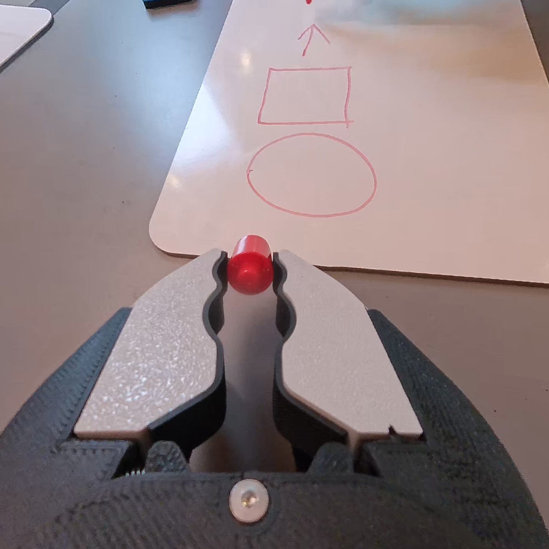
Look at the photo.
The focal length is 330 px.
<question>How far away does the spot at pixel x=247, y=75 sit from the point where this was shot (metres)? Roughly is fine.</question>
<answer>0.25 metres</answer>
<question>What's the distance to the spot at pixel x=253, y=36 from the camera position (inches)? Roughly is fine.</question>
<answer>11 inches</answer>
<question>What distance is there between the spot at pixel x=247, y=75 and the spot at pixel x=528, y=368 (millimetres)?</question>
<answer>254 millimetres</answer>
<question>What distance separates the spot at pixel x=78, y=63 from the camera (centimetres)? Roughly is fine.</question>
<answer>28 centimetres</answer>
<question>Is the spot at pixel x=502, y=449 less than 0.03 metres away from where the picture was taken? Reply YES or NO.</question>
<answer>NO</answer>
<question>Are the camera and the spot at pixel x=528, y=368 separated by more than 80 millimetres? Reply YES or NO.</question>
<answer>YES</answer>
